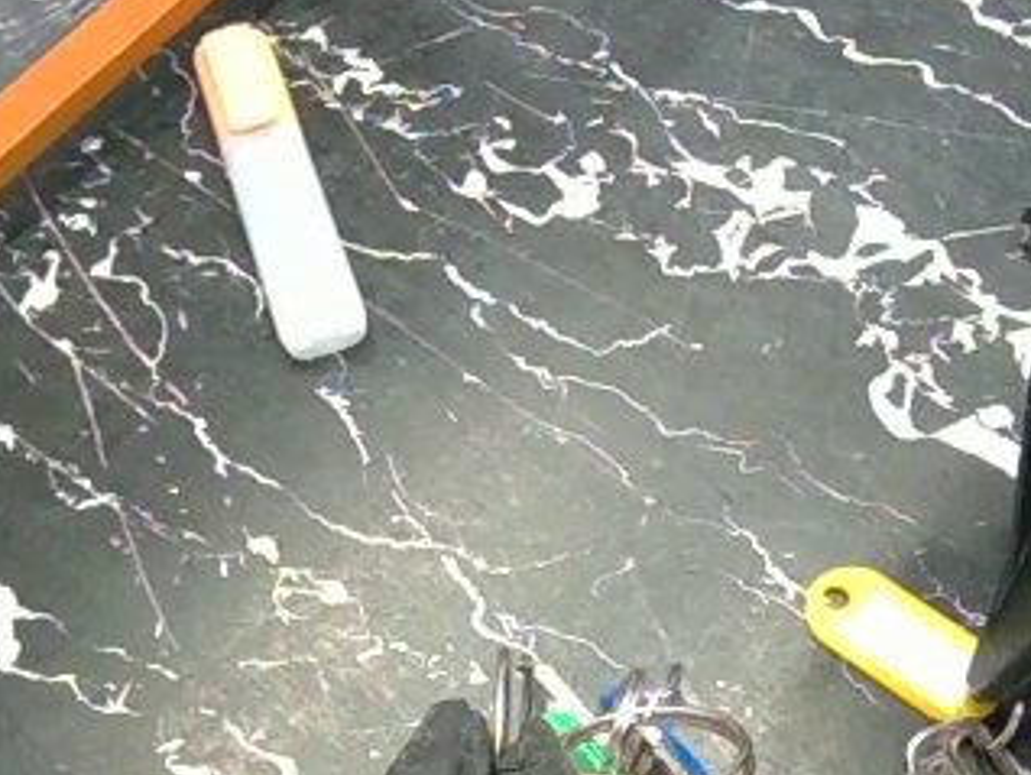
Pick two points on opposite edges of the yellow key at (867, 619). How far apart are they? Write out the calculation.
True span ≈ 4.2 cm
Endpoints: (813, 583), (966, 686)
Span in the image = √((966 − 813)² + (686 − 583)²) = 184 px
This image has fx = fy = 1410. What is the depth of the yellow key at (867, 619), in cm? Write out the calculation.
Distance = focal length × true span ÷ span in the image = 1410 × 4.2 ÷ 184 = 32.2 cm
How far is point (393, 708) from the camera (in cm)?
32.5
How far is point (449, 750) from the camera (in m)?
0.123
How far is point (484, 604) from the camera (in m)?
0.335
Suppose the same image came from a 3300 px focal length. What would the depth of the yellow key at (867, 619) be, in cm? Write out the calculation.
Distance = focal length × true span ÷ span in the image = 3300 × 4.2 ÷ 184 = 75.3 cm
